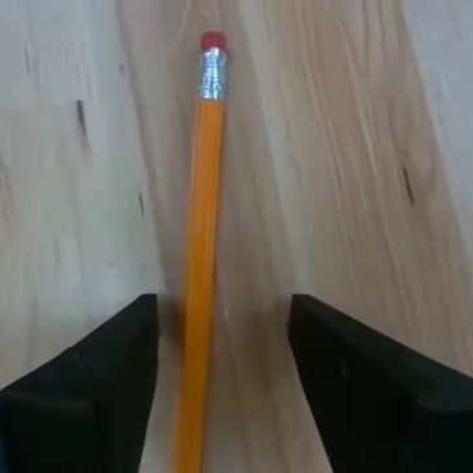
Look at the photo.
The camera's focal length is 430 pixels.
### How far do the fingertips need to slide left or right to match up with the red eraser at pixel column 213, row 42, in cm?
0.5 centimetres left

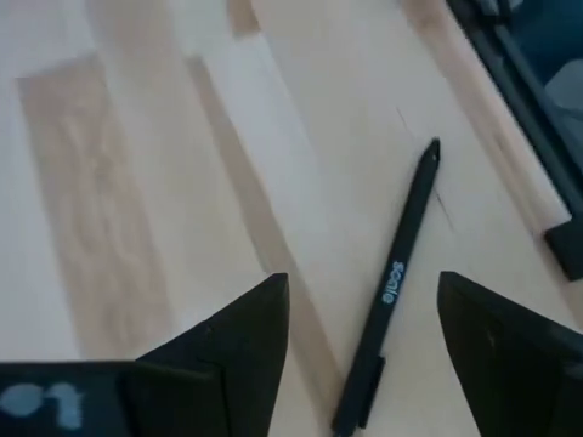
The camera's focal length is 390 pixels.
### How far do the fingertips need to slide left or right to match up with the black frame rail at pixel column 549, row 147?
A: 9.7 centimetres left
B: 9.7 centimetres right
B

